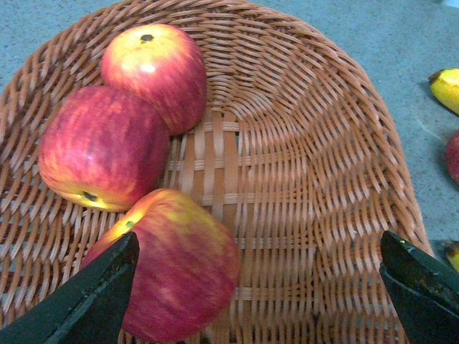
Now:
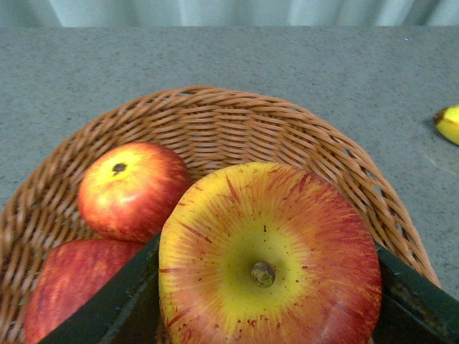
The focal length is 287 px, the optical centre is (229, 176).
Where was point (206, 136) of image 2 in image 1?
[222, 46]
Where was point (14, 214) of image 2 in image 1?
[39, 63]
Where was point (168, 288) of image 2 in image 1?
moved
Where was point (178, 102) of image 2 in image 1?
[203, 3]
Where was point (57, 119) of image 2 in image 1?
[73, 15]
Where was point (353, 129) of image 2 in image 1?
hidden
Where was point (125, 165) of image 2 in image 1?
[152, 37]
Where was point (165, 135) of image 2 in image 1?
hidden
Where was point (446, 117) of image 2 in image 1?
[441, 77]
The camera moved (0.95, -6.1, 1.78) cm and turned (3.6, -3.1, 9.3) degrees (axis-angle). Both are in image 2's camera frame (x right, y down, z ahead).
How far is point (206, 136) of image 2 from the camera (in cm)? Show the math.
Same point in image 1: (222, 46)
Lens distortion: small
Without the rotation = (222, 46) rotated by (-3.6, 3.1, -9.3) degrees = (219, 69)
Shift in y = 69 − 136 = -67 px
Pixels from centre = 69 − 176 = -107 px
Depth = (focal length × move down − pixels from centre × move ahead) / shift = (287 × (-6.1) − (-107) × 1.78) / (-67) = (-1750.7 − (-190.46)) / (-67) = -1560.24 / (-67) = 23.3 cm
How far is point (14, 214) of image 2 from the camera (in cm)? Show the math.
Same point in image 1: (39, 63)
Lens distortion: small
Without the rotation = (39, 63) rotated by (-3.6, 3.1, -9.3) degrees = (50, 116)
Shift in y = 116 − 214 = -98 px
Pixels from centre = 116 − 176 = -60 px
Depth = (focal length × move down − pixels from centre × move ahead) / shift = (287 × (-6.1) − (-60) × 1.78) / (-98) = (-1750.7 − (-106.8)) / (-98) = -1643.9 / (-98) = 16.8 cm
